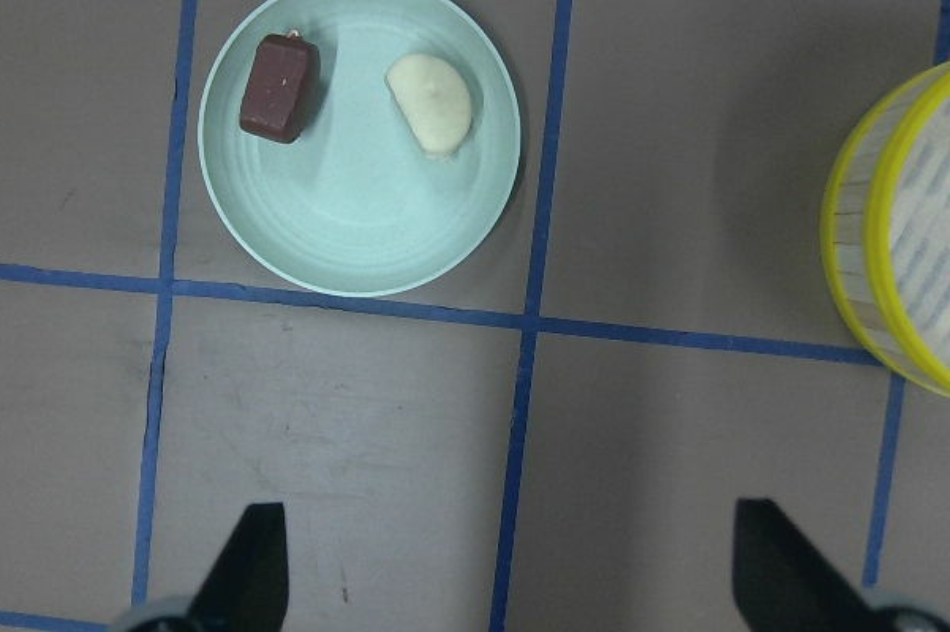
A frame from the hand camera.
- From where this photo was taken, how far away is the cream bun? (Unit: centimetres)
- That's 43.5 centimetres.
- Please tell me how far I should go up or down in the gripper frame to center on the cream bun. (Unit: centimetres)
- Just 11.7 centimetres up.
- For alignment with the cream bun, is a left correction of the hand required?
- Yes
